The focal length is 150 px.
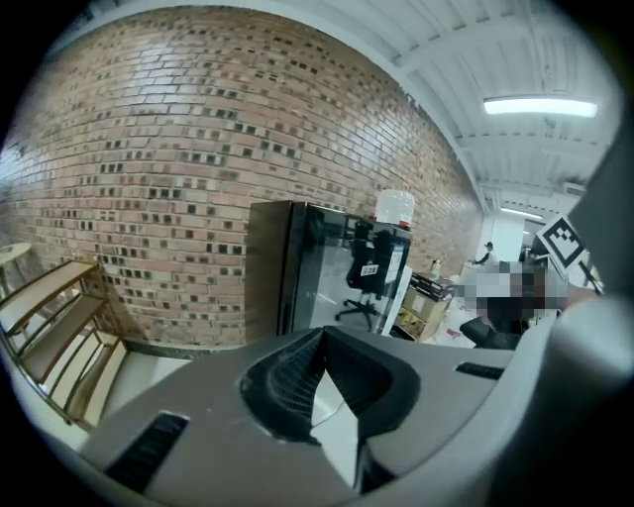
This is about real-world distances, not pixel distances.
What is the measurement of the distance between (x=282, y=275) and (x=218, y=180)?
65.9cm

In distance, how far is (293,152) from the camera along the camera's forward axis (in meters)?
0.721

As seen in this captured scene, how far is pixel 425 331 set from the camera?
1.215 meters

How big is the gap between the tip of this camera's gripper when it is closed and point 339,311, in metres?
0.210

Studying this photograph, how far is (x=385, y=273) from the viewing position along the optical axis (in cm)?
38.0

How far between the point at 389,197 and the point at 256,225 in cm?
83.1

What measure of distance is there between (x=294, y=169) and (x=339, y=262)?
2.228ft

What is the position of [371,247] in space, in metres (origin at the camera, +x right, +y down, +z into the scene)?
(0.110, 0.000, 0.310)

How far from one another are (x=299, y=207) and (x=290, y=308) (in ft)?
0.531

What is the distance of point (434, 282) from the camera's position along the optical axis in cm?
120.2

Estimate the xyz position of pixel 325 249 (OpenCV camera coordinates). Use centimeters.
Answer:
(0.8, 0.3, 23.8)

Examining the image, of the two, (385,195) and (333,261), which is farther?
(385,195)

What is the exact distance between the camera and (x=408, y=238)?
1.367ft

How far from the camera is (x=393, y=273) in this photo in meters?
0.410

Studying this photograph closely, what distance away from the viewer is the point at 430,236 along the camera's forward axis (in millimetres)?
1574

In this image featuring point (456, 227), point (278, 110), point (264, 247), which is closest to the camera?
point (264, 247)

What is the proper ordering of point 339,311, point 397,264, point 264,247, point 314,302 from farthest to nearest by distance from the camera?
point 397,264
point 264,247
point 339,311
point 314,302

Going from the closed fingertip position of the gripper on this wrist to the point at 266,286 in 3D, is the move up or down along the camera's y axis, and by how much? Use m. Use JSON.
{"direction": "down", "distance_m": 0.034}

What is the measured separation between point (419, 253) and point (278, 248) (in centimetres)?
175.7

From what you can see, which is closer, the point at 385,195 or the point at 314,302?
the point at 314,302

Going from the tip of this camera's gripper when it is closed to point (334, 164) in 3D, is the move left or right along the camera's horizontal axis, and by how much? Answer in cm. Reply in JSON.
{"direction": "right", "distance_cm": 7.7}

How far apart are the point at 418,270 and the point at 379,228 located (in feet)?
5.647

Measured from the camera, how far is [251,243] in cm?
45.4

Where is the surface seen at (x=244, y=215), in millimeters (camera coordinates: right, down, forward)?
(-381, -160, 700)

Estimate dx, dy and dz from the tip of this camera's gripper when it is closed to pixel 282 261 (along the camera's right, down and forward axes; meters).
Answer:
(-0.071, -0.029, 0.139)

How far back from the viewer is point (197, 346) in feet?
2.362

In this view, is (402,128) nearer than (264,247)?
No
